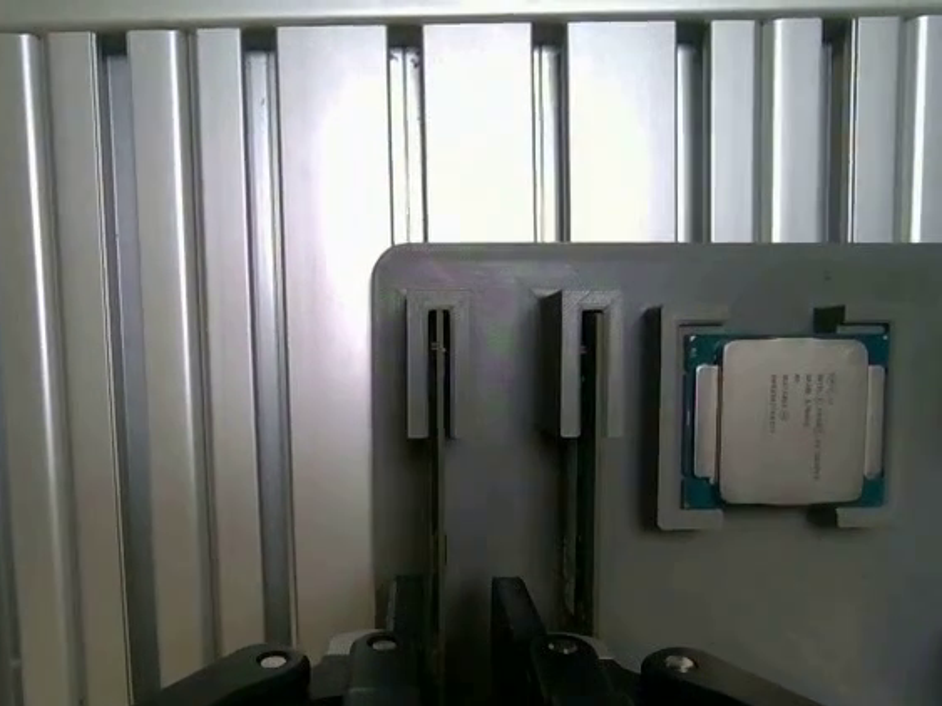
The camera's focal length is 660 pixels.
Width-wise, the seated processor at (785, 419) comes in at 5 centimeters.
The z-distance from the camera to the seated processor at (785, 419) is 17 centimeters.
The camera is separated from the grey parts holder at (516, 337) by 18 centimeters.
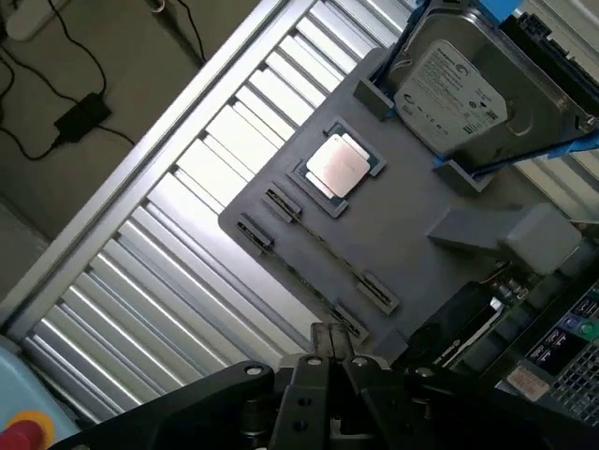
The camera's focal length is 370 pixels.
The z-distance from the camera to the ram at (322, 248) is 32 centimeters.
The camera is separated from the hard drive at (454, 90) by 22 centimeters.
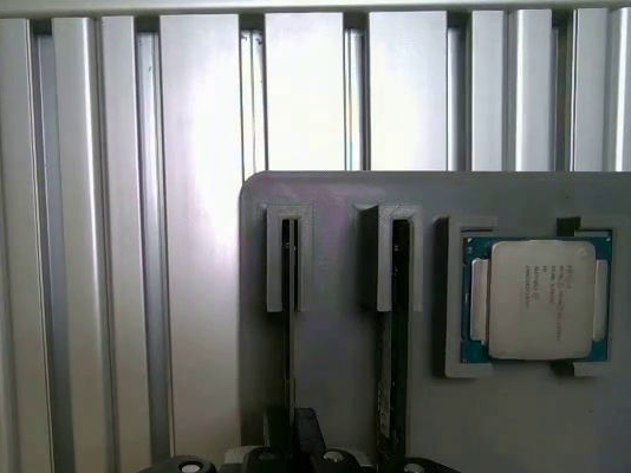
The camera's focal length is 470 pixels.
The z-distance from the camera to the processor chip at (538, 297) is 16 centimeters.
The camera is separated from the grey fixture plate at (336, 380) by 17 centimeters.
